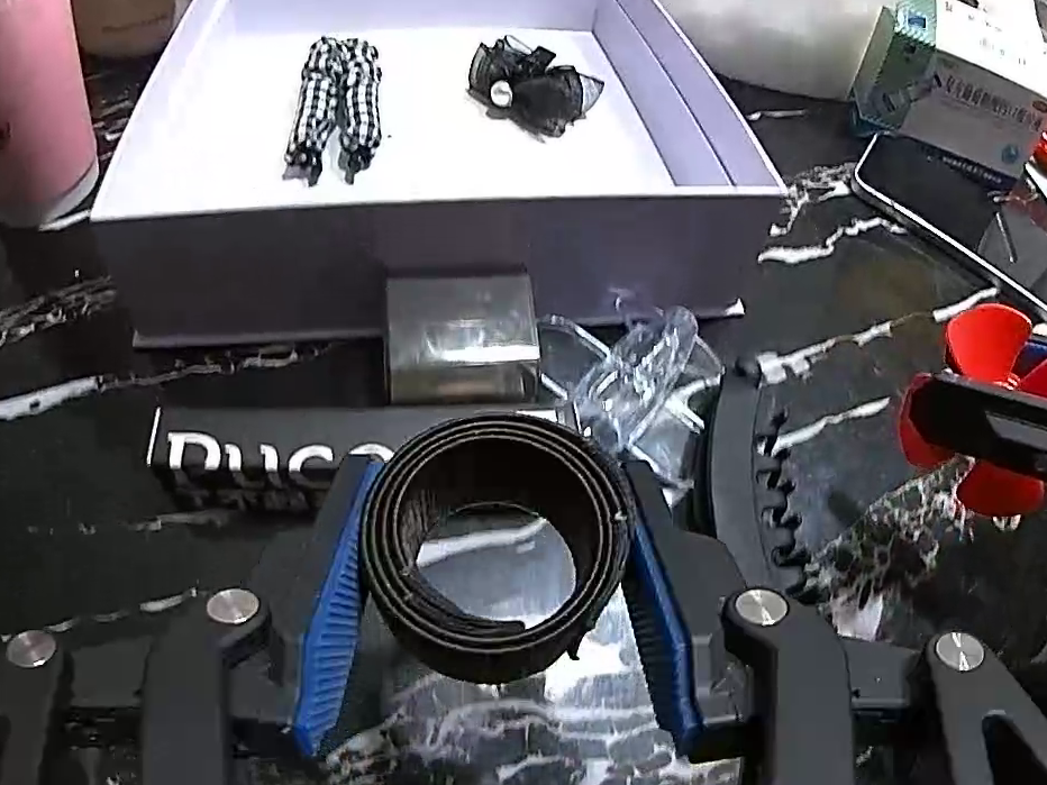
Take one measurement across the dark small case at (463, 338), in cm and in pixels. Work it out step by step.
Physical size ≈ 4.3 cm
Opposite edges: (385, 341), (537, 337)
Size in the image = √((537 − 385)² + (341 − 337)²) = 152 px
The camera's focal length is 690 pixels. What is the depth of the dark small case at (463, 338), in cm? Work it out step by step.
Depth = focal length × physical size / size in the image = 690 × 4.3 / 152 = 19.5 cm
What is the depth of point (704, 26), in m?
0.36
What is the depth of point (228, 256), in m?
0.20
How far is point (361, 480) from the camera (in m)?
0.11
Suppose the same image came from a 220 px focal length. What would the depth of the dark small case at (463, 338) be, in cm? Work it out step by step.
Depth = focal length × physical size / size in the image = 220 × 4.3 / 152 = 6.2 cm
